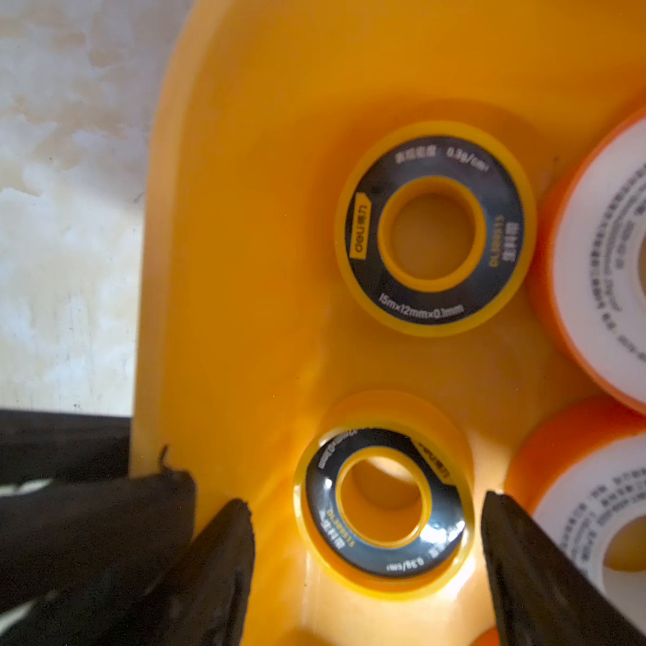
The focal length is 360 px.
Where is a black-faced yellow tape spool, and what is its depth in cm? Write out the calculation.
Location: (443, 158)
Edges: (349, 185), (525, 273)
Span in pixels = √((525 - 349)² + (273 - 185)²) = 197 px
Real span ≈ 5.6 cm
Distance from the camera = focal length · real span / span in pixels = 360 · 5.6 / 197 = 10.2 cm
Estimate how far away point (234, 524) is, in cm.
8.6
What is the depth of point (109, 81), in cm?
14.1
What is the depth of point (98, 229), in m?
0.147
